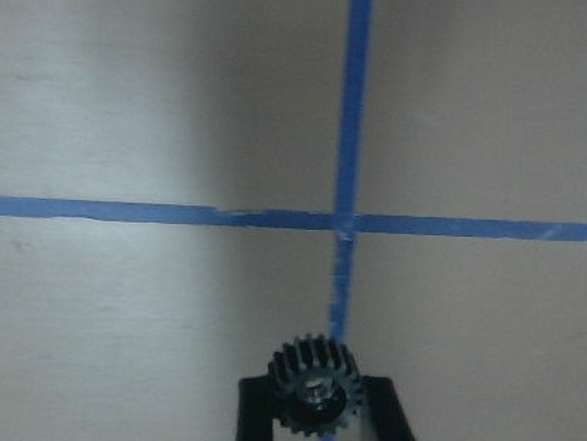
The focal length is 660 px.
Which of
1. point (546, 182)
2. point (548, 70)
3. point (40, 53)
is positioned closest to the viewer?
point (40, 53)

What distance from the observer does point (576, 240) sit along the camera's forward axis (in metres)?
0.346

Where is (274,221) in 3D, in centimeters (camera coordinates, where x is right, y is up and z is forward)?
(-1.0, -0.1, 32.5)

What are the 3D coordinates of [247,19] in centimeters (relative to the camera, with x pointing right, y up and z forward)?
(-2.0, 8.8, 28.2)

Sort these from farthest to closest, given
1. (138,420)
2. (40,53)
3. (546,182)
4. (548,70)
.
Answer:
(138,420)
(546,182)
(548,70)
(40,53)

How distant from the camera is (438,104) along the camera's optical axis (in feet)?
1.006

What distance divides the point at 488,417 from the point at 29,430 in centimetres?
26.0

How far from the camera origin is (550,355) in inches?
14.81

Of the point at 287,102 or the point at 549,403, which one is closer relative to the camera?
the point at 287,102

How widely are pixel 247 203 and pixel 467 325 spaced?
13.9 cm

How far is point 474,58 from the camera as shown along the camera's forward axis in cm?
29.9

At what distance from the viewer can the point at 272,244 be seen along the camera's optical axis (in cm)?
33.1

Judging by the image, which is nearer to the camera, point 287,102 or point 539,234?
point 287,102

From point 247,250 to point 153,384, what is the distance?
9.6 centimetres

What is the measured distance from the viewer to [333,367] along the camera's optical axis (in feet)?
0.509

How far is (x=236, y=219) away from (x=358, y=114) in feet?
0.256

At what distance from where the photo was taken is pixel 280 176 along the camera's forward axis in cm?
31.5

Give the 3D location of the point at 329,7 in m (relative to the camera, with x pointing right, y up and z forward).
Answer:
(0.016, 0.093, 0.283)

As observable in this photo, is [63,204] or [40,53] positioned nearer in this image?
[40,53]

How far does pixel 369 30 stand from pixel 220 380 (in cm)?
20.1

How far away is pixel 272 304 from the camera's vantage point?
346 mm

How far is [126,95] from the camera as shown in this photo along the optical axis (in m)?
0.291

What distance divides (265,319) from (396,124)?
4.83 inches
